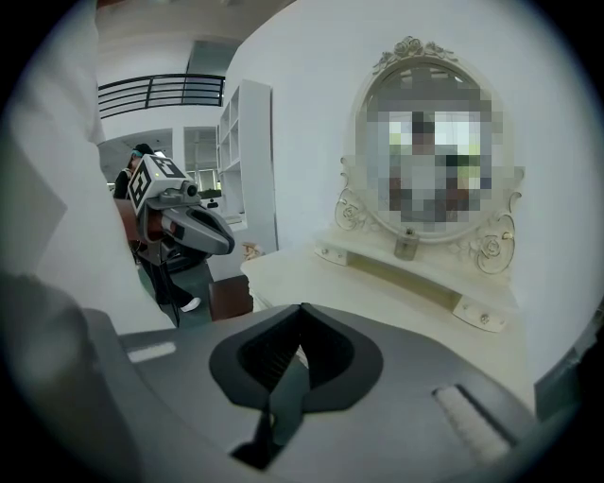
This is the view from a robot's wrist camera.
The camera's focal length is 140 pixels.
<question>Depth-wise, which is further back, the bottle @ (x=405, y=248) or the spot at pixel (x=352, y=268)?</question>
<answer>spot at pixel (x=352, y=268)</answer>
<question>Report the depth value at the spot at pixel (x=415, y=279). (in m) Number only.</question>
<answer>0.432</answer>
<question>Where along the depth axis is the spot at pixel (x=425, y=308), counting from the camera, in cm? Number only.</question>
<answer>31.3</answer>
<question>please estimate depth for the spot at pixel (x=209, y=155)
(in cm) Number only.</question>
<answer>289.8</answer>
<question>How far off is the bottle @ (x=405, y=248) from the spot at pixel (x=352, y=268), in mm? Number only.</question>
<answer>212</answer>
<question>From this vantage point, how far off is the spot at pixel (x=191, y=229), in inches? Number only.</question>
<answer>6.1</answer>
